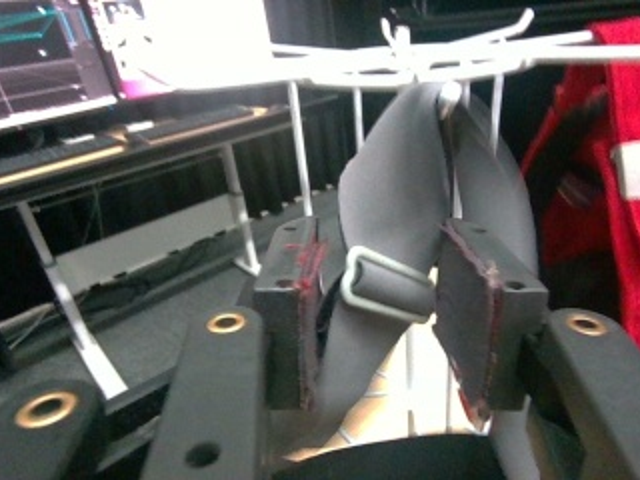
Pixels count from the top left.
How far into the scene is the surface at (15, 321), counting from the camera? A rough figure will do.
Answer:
The surface at (15, 321) sits about 1.89 meters away.
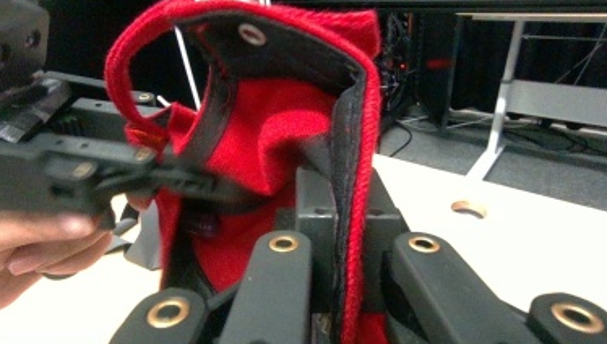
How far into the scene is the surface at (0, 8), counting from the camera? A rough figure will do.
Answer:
The surface at (0, 8) sits about 0.14 meters away.
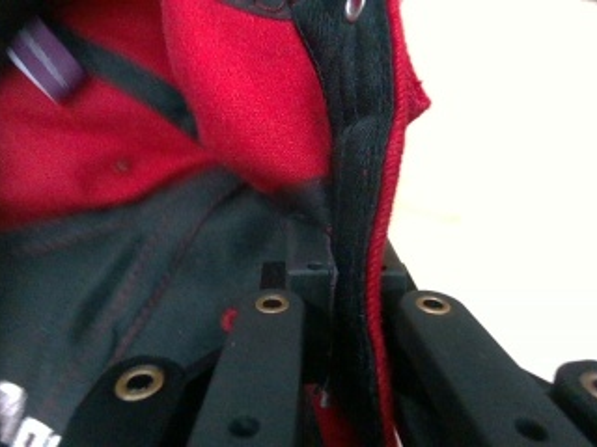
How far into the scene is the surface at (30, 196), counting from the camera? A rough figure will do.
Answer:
The surface at (30, 196) sits about 0.17 meters away.
